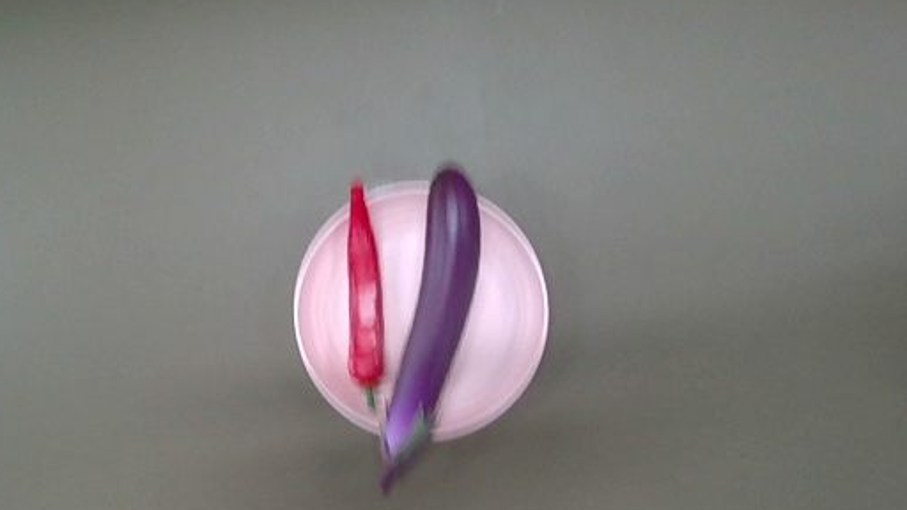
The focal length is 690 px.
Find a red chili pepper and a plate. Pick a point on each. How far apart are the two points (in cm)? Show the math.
Red chili pepper: pixel (365, 296), depth ~ 52.9 cm
Plate: pixel (507, 323), depth ~ 54.0 cm
Gap across the image ~ 11.3 cm
Depth gap = 54.0 - 52.9 = 1.1 cm
Total distance = sqrt(gap across the image**2 + depth gap**2) = sqrt(11.3**2 + 1.1**2) = 11.4 cm
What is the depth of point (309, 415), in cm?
57.5
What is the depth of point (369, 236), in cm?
52.3
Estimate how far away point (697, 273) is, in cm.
53.5
